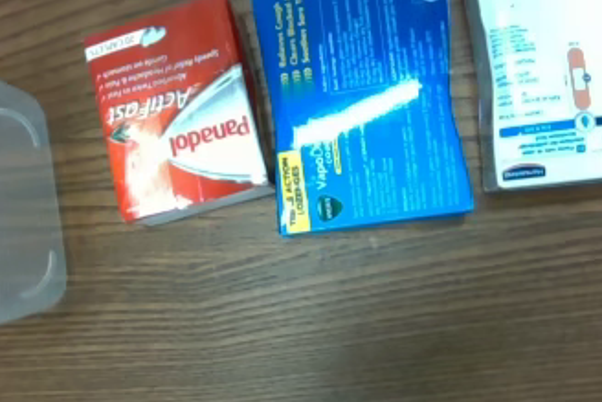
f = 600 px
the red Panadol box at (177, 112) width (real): 0.07 m
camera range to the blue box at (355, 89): 0.25 m
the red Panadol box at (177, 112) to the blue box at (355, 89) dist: 0.08 m
